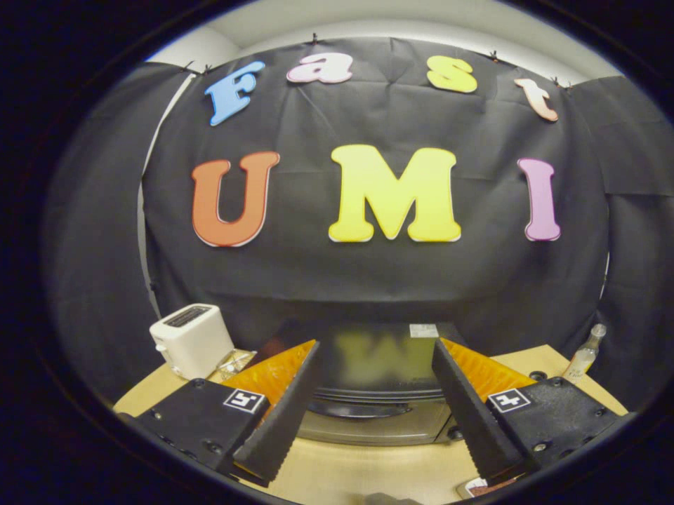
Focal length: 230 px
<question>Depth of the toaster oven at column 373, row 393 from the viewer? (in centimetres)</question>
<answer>From where the picture was taken, the toaster oven at column 373, row 393 is about 20.6 centimeters away.</answer>
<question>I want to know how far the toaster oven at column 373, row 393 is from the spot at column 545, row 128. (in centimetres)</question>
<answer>The real-world distance between the toaster oven at column 373, row 393 and the spot at column 545, row 128 is approximately 102.8 centimeters.</answer>
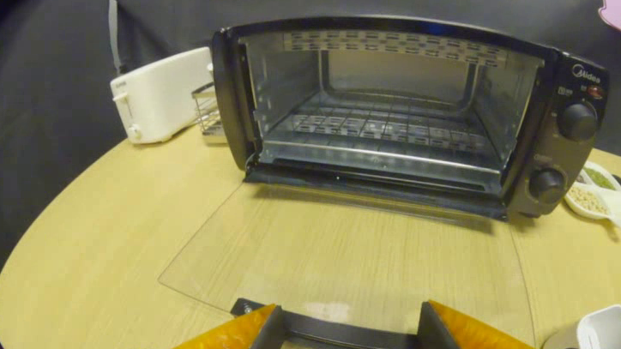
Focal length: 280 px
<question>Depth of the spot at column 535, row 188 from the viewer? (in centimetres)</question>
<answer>From where the picture was taken, the spot at column 535, row 188 is about 18.2 centimeters away.</answer>
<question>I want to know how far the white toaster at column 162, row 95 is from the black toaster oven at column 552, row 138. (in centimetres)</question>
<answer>The real-world distance between the white toaster at column 162, row 95 and the black toaster oven at column 552, row 138 is approximately 55.3 centimeters.</answer>
